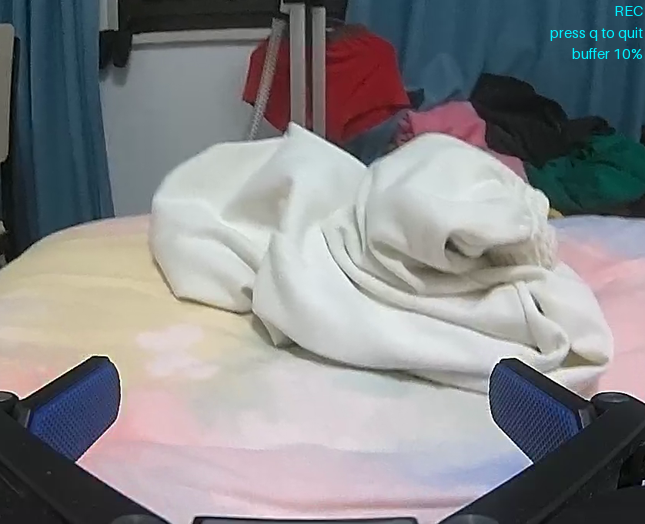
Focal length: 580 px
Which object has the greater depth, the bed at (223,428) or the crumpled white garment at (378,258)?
crumpled white garment
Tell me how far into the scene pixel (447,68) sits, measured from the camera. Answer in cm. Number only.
172.4
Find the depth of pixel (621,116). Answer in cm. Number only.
179.8
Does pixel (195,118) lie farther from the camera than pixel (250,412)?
yep
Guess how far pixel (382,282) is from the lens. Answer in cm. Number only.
47.7
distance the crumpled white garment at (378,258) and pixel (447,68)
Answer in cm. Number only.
143.3
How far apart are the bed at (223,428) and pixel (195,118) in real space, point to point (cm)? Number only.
162.6
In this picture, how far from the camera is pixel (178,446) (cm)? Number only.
35.5
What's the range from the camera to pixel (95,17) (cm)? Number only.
163.5
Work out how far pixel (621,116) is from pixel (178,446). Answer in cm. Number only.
194.5
